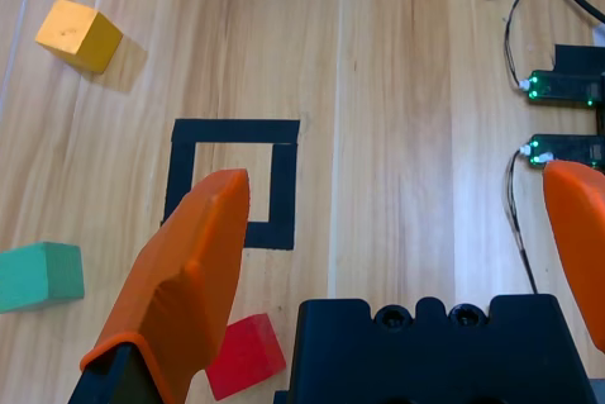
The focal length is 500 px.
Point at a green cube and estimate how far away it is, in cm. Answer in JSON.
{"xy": [36, 276], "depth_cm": 33.4}
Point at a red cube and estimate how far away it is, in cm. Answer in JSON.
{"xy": [246, 355], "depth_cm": 31.4}
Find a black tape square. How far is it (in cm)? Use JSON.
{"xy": [284, 188], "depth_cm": 38.3}
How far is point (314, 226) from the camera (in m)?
0.374
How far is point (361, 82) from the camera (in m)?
0.402
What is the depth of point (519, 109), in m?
0.388
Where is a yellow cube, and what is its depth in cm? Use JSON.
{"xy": [79, 34], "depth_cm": 38.5}
